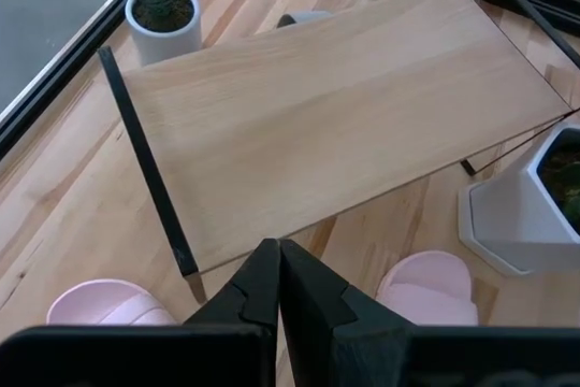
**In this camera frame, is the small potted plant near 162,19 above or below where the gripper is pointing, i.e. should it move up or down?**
Up.

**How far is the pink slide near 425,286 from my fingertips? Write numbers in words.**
Thirty-five centimetres.

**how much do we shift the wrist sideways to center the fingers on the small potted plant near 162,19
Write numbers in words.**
Left by twelve centimetres.

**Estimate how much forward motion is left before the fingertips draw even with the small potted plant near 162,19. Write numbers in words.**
Thirty-nine centimetres.

